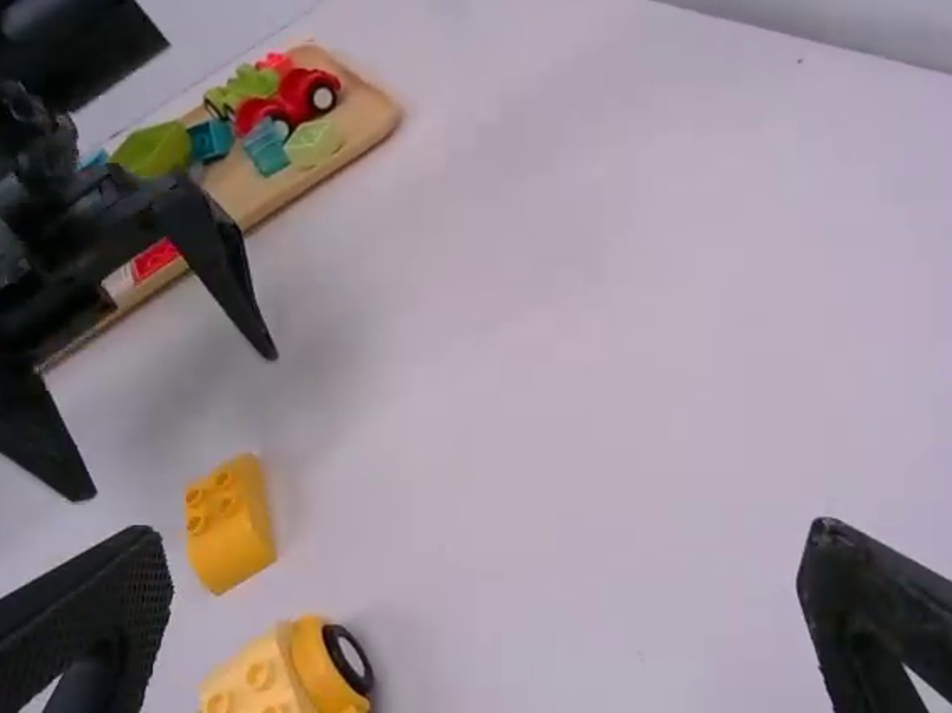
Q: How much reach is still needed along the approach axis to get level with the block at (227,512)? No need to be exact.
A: About 16 cm.
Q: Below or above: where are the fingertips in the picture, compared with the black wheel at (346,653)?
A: Above.
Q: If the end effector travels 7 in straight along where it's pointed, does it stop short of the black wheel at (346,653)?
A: Nope.
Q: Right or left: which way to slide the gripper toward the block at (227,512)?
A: Left.
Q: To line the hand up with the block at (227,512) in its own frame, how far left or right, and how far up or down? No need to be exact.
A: 11 cm left, 13 cm down.
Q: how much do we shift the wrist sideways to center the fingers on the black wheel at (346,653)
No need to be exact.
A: 5 cm left.
